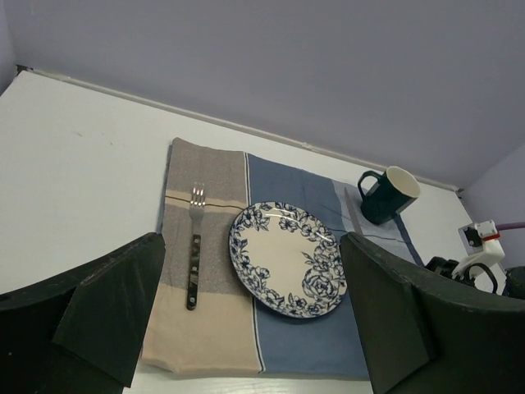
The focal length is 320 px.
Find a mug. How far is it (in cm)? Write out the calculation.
Position in the image: (396, 189)
Edge pixels: (362, 203), (414, 177)
Size in the image = sqrt((414 - 362)**2 + (203 - 177)**2) = 58 px
Real size ~ 11.6 cm
Depth = focal length * real size / size in the image = 320 * 11.6 / 58 = 64.0 cm
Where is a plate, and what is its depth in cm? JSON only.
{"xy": [283, 250], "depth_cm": 54.0}
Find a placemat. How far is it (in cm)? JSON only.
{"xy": [232, 336], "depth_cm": 41.9}
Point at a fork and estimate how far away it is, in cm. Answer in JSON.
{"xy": [198, 203], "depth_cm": 53.3}
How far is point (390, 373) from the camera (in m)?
0.094
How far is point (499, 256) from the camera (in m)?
0.383
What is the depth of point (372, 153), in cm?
84.5
